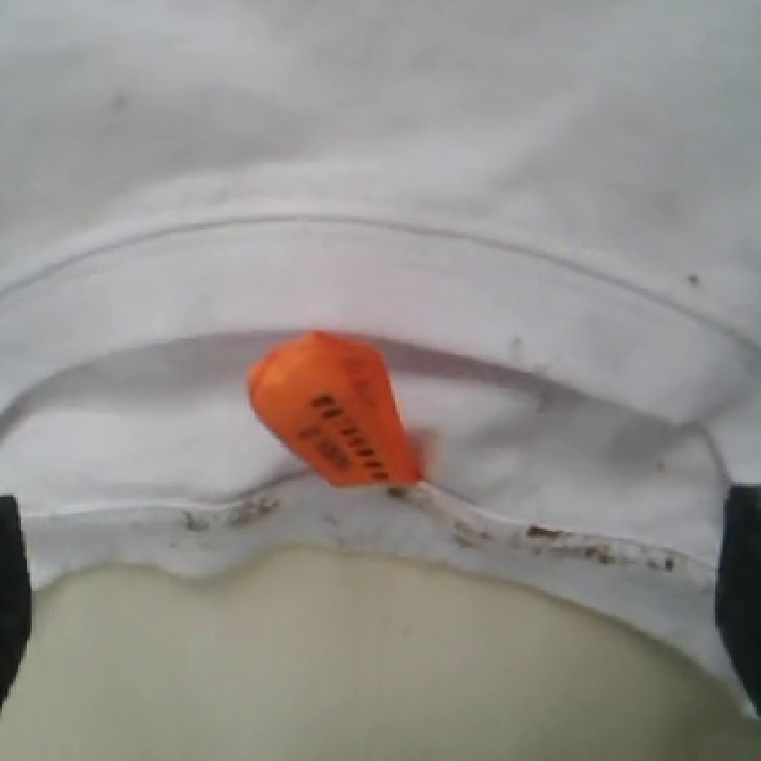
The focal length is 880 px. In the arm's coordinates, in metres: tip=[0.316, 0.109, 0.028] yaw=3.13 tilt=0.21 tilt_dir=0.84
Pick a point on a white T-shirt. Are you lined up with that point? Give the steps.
White T-shirt: at (367, 108)
Where the gripper would land: (398, 424)
Gap right in the image ≈ -0.009 m
Gap up in the image ≈ 0.046 m
Image right, in the arm's axes = (cos(yaw), sin(yaw)) = (cos(3.13), sin(3.13)) = (-1.000, 0.012)
Image up, in the arm's axes = (-sin(yaw), cos(yaw)) = (-0.012, -1.000)
Move = gap right × image right + gap up × image up = -0.009 × (-1.000, 0.012) + 0.046 × (-0.012, -1.000) = (0.008, -0.046) m
New position = tip + move = (0.316, 0.109) + (0.008, -0.046) = (0.324, 0.063) m
Length of the move = √(0.008² + (-0.046)²) = 0.047 m
Lined up (within 0.02 m)? 0.047 ≥ 0.02, so no
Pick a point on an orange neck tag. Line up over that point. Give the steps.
Orange neck tag: at (333, 409)
Where the gripper would land: (398, 424)
Gap right in the image ≈ -0.009 m
Gap up in the image ≈ 0.010 m
Image right, in the arm's axes = (cos(yaw), sin(yaw)) = (cos(3.13), sin(3.13)) = (-1.000, 0.012)
Image up, in the arm's axes = (-sin(yaw), cos(yaw)) = (-0.012, -1.000)
Move = gap right × image right + gap up × image up = -0.009 × (-1.000, 0.012) + 0.010 × (-0.012, -1.000) = (0.009, -0.010) m
New position = tip + move = (0.316, 0.109) + (0.009, -0.010) = (0.325, 0.099) m
Length of the move = √(0.009² + (-0.010)²) = 0.013 m
Lined up before the move (within 0.02 m)? 0.013 < 0.02, so yes
